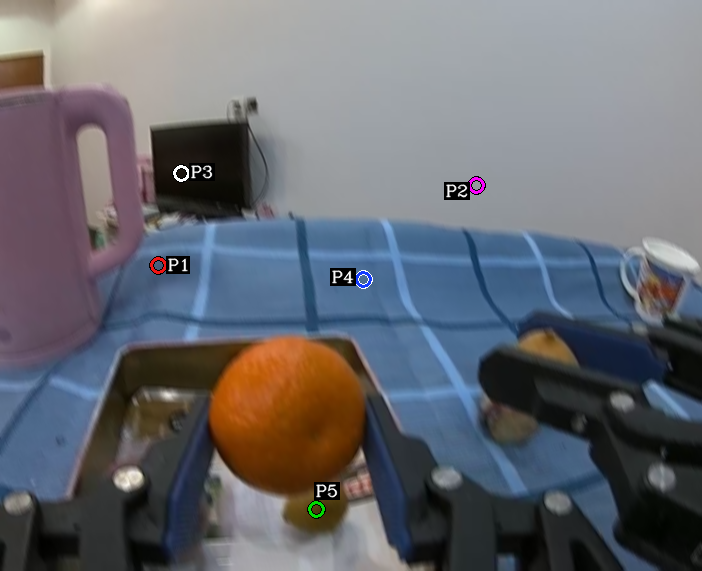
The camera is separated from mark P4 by 415 mm.
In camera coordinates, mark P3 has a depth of 1931 mm.
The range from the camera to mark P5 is 153 mm.
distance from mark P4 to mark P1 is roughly 223 mm
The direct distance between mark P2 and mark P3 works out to 1524 mm.
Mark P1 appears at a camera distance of 379 mm.
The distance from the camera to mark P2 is 1379 mm.
